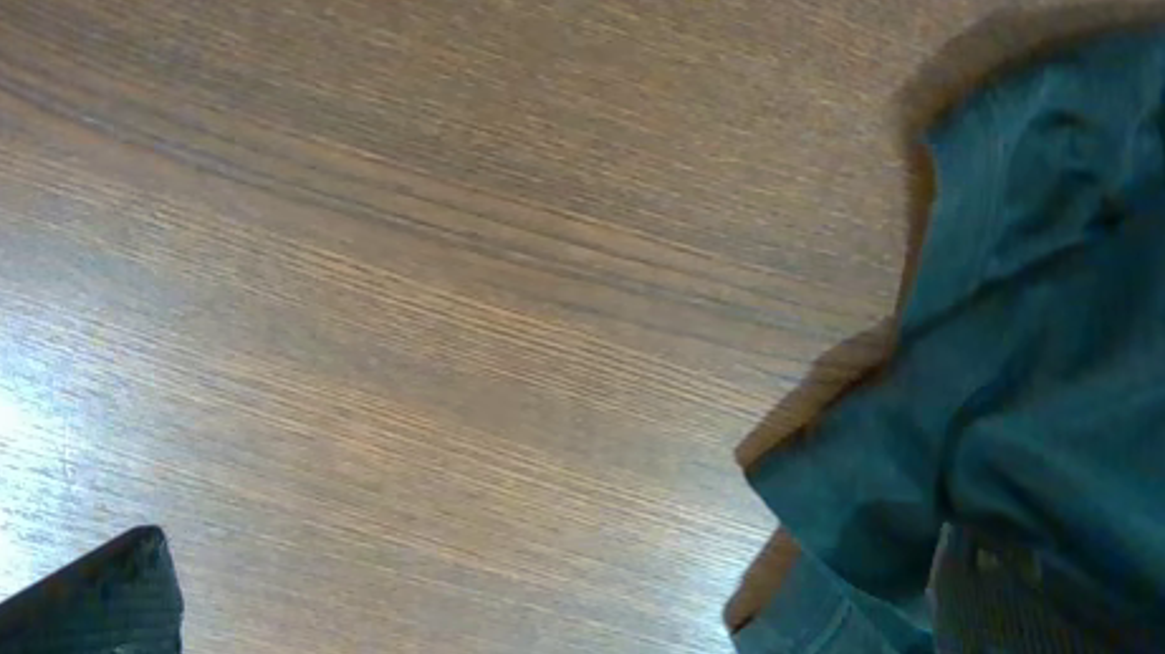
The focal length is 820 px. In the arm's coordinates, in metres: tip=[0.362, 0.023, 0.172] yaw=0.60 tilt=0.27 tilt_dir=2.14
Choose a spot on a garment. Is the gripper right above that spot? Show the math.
Garment: at (1110, 410)
Going straight down, the gripper lands at: (553, 278)
Error right in the picture ≈ 0.192 m
Error up in the picture ≈ -0.044 m
Picture right, in the arm's axes = (cos(yaw), sin(yaw)) = (cos(0.60), sin(0.60)) = (0.825, 0.565)
Picture up, in the arm's axes = (-sin(yaw), cos(yaw)) = (-0.565, 0.825)
Move = error right × picture right + error up × picture up = 0.192 × (0.825, 0.565) + (-0.044) × (-0.565, 0.825) = (0.183, 0.072) m
New position = tip + move = (0.362, 0.023) + (0.183, 0.072) = (0.545, 0.095) m
Distance to move = √(0.183² + 0.072²) = 0.197 m
Lined up (within 0.02 m)? 0.197 ≥ 0.02, so no
